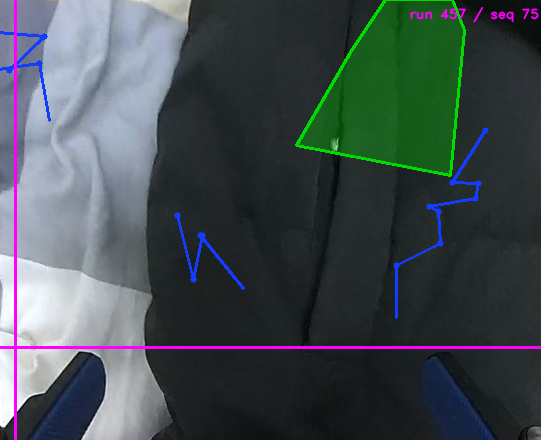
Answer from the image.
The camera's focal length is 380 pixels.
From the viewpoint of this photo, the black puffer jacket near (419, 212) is 0.140 meters away.
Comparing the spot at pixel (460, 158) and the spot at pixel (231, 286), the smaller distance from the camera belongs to the spot at pixel (231, 286).
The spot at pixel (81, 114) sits 0.166 meters from the camera.
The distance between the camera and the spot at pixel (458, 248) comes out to 0.137 meters.
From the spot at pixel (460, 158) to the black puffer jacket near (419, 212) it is 0.035 meters.
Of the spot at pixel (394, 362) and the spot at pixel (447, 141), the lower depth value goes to the spot at pixel (394, 362).
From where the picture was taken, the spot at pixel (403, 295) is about 0.133 meters away.
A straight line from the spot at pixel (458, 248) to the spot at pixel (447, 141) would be 0.048 meters long.
